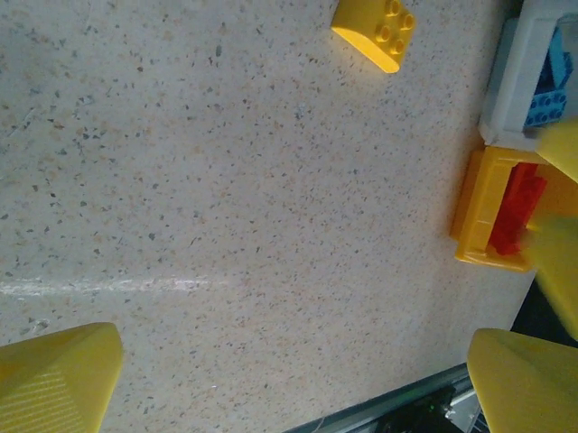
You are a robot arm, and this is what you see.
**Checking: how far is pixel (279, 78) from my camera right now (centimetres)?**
20.7

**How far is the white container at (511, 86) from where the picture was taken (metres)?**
0.299

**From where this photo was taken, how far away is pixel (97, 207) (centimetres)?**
17.2

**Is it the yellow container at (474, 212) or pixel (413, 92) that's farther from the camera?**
yellow container at (474, 212)

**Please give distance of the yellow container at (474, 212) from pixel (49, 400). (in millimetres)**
360

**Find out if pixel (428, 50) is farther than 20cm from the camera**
yes

